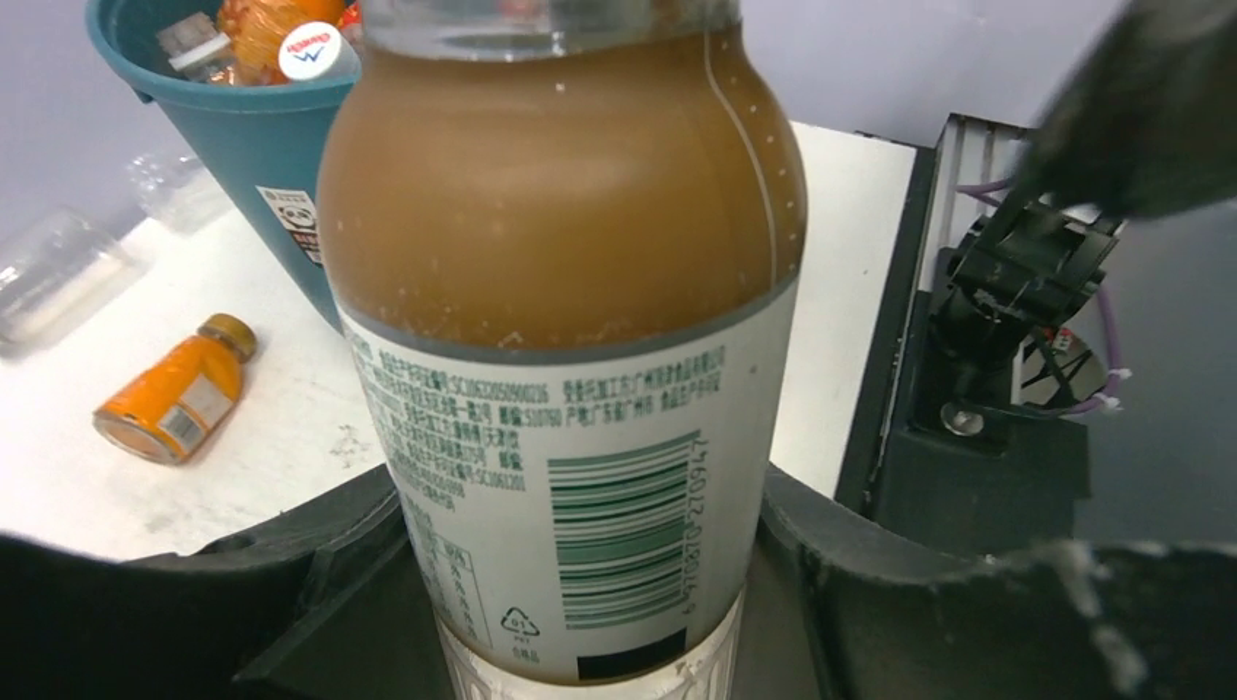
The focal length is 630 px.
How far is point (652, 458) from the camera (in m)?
0.062
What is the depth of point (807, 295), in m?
0.552
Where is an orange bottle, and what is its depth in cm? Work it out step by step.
Pixel: (161, 416)
Edges: (159, 362), (214, 429)
Apparent span = √((214 − 159)² + (429 − 362)²) = 87 px
Physical span ≈ 6.1 cm
Depth = focal length × physical span ÷ apparent span = 630 × 6.1 ÷ 87 = 44.2 cm
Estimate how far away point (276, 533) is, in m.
0.079
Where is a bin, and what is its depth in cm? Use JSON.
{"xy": [256, 130], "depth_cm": 29.4}
